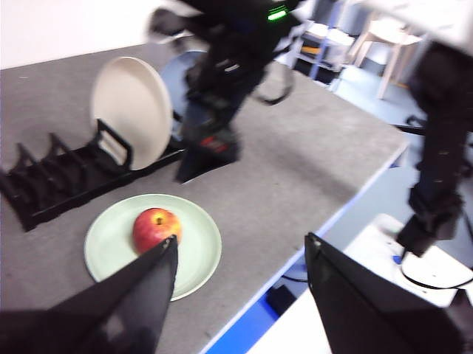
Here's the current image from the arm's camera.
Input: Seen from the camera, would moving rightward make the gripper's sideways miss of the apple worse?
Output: yes
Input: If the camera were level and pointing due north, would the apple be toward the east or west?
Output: west
